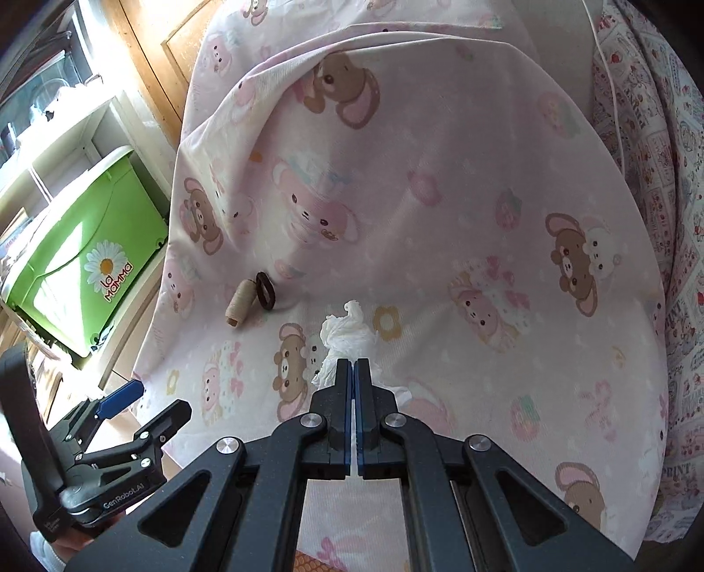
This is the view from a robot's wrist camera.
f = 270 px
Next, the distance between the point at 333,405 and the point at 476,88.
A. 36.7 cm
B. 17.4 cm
B. 17.4 cm
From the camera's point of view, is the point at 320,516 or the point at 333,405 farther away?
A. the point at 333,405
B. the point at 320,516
B. the point at 320,516
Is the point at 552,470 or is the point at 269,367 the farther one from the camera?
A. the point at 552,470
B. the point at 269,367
B. the point at 269,367
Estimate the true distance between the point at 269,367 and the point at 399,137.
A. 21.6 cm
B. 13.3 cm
A. 21.6 cm
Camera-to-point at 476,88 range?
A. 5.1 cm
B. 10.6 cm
B. 10.6 cm
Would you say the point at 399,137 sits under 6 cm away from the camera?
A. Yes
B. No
B. No
